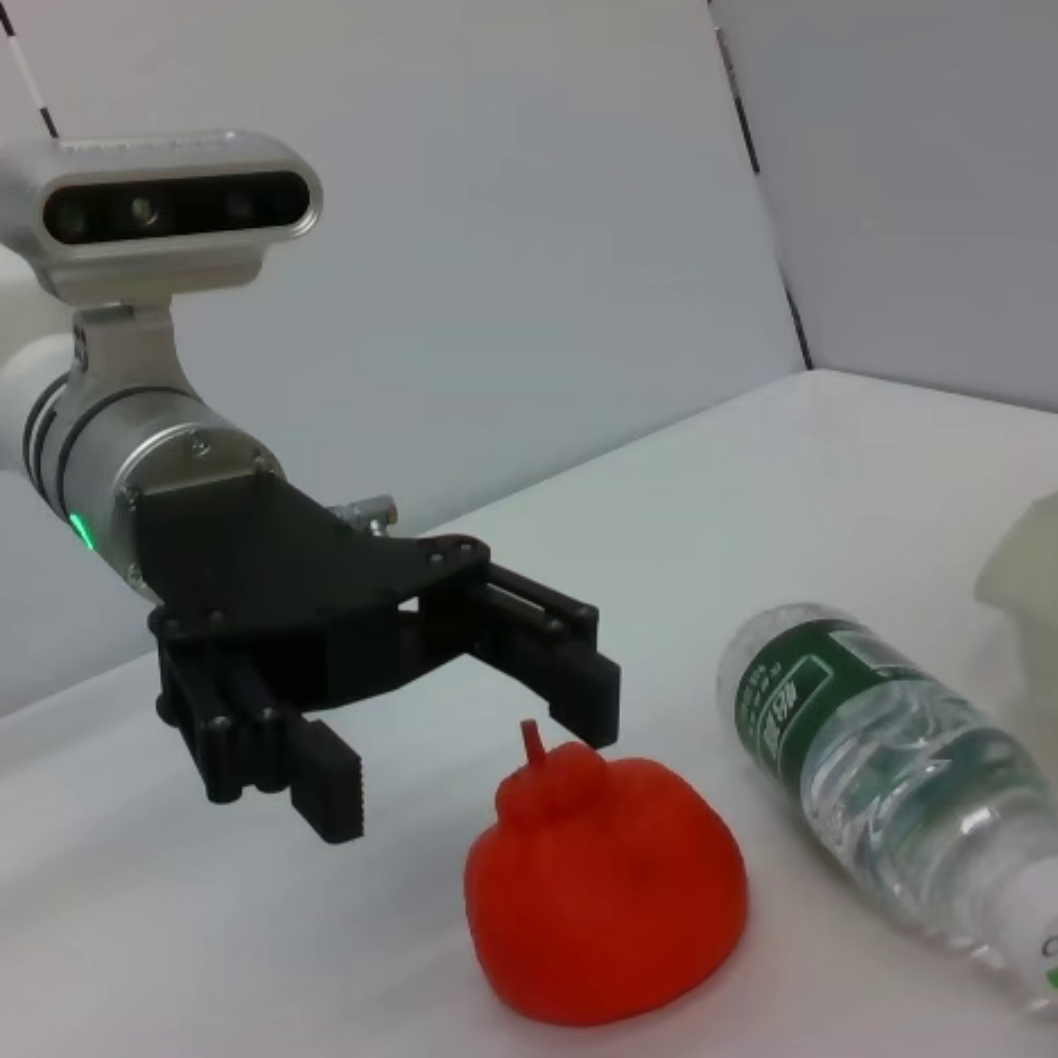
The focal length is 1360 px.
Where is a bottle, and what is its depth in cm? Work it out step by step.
Position in the image: (918, 796)
Edges: (865, 887), (998, 727)
Apparent span = sqrt((998 - 865)**2 + (887 - 727)**2) = 208 px
Real span ~ 5.8 cm
Distance from the camera = focal length * real span / apparent span = 1360 * 5.8 / 208 = 37.9 cm
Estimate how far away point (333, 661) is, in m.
0.319
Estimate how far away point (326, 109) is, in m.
0.812
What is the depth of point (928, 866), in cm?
36.4
